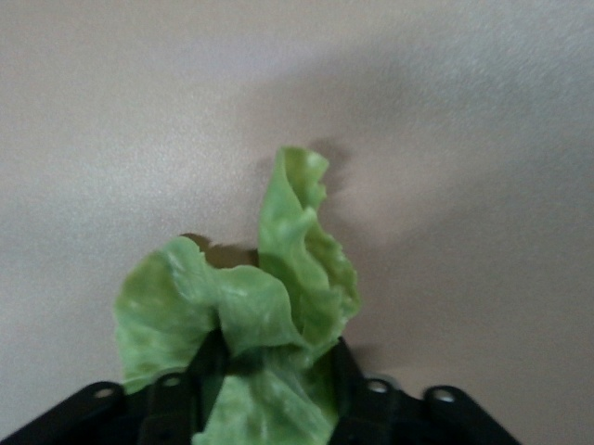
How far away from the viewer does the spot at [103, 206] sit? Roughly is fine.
approximately 5 inches
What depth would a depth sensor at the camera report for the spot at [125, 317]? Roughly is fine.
approximately 5 inches
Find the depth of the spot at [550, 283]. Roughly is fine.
approximately 5 inches
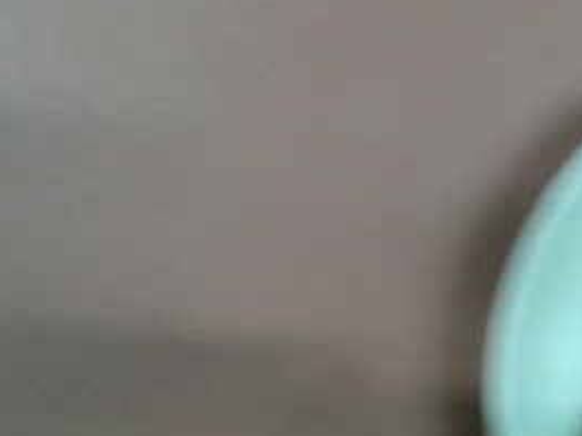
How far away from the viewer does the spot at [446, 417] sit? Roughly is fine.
approximately 10 inches
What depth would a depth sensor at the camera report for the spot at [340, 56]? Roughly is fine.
approximately 10 inches
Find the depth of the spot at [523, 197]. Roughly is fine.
approximately 10 inches
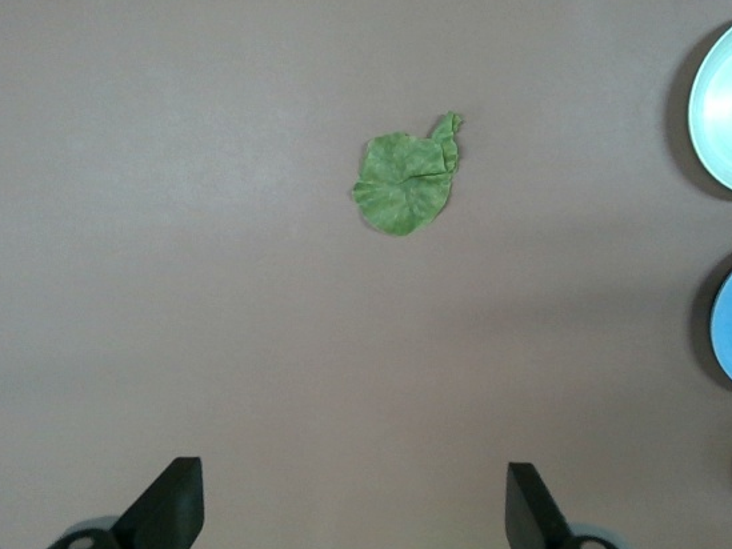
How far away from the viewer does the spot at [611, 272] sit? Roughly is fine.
approximately 23 inches
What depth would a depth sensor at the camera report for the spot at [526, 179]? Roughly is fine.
approximately 23 inches
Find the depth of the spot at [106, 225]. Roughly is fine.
approximately 24 inches
